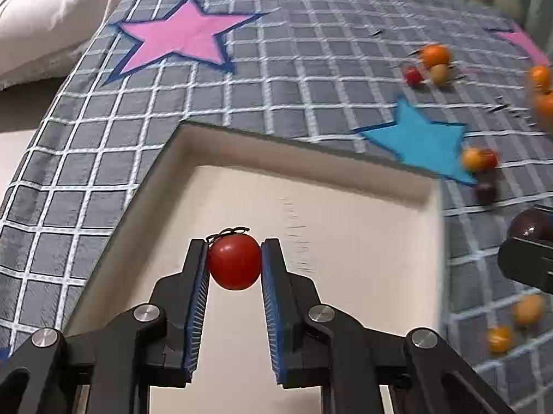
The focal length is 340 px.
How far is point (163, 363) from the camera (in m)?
0.067
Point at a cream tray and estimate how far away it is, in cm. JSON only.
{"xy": [301, 150], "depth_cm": 24.3}
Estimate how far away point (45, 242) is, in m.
0.239
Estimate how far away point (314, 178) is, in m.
0.254
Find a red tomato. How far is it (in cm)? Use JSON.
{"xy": [233, 261], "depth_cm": 11.2}
